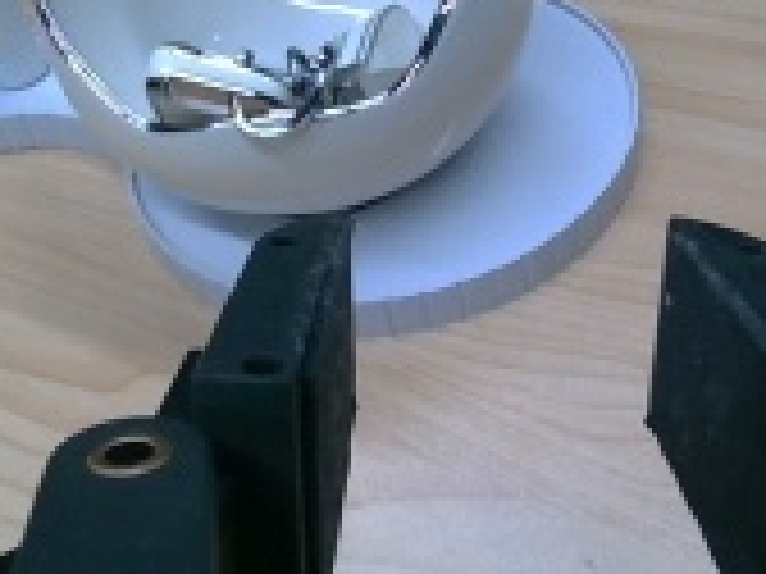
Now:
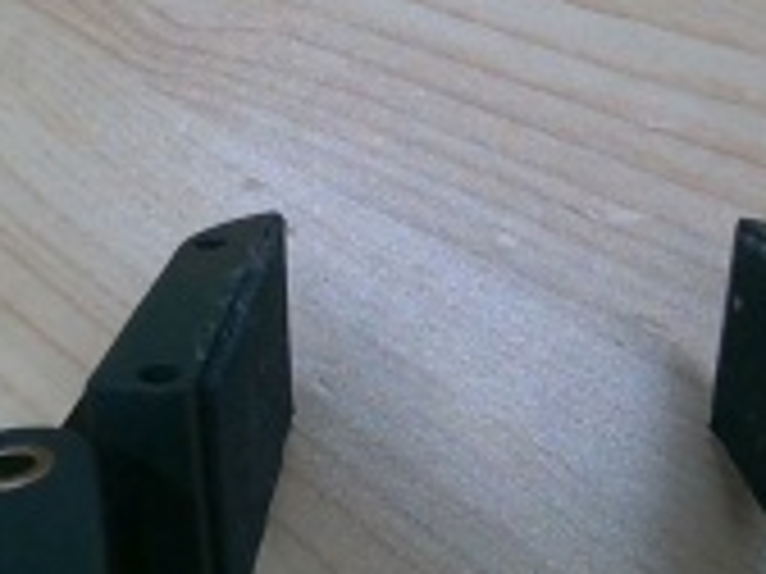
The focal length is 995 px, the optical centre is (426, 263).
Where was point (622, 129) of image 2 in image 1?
out of view
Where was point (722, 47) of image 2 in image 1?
hidden
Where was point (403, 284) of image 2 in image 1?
out of view
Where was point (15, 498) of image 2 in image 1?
on the gripper
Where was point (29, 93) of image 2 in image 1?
out of view
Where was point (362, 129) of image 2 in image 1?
out of view
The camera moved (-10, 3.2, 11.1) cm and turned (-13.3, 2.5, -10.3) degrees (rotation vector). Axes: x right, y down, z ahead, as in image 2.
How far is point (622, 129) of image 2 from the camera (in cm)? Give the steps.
Match in image 1: out of view, so can't triangulate
Depth ≈ 12.7 cm
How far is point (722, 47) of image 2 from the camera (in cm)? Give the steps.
Match in image 1: hidden, so can't triangulate
Depth ≈ 13.4 cm
